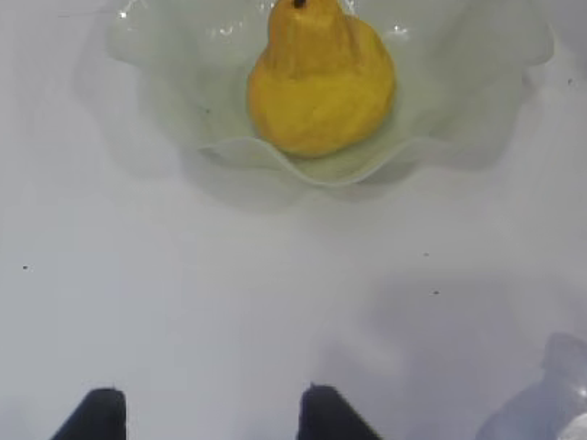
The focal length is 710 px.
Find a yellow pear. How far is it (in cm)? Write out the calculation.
Location: (321, 74)
Endpoints: (298, 156), (346, 15)
Span in the image = √((346 − 298)² + (156 − 15)²) = 149 px
Real span ≈ 7.1 cm
Depth = focal length × real span ÷ span in the image = 710 × 7.1 ÷ 149 = 33.8 cm
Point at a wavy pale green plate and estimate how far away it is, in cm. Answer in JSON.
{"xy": [170, 2], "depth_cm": 40.5}
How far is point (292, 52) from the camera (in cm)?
33.0
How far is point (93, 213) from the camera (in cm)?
36.9
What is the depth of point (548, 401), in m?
0.303
